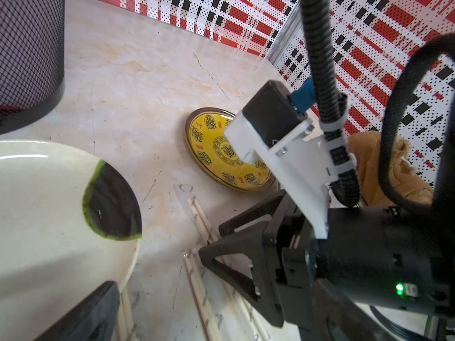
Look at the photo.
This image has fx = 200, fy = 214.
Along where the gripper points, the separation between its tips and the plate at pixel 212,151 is 0.21 m.
